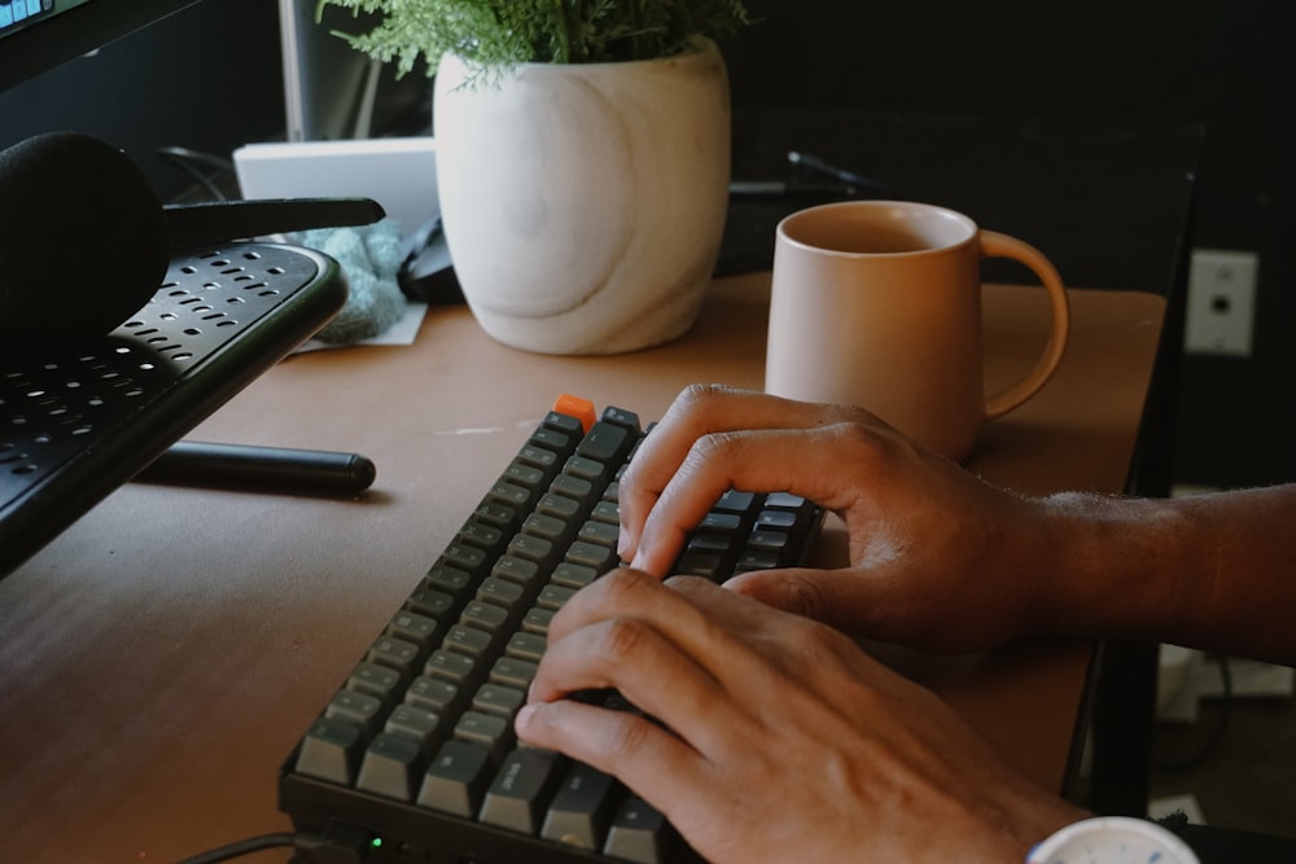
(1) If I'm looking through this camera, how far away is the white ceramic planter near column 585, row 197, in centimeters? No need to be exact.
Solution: 104
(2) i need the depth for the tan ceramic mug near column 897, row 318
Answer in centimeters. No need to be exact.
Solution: 94
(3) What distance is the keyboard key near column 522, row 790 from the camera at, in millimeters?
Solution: 741
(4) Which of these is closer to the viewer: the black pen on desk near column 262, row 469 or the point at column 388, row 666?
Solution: point at column 388, row 666
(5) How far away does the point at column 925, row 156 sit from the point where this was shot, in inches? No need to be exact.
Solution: 54
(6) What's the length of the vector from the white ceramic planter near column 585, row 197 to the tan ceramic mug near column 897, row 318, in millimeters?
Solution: 168
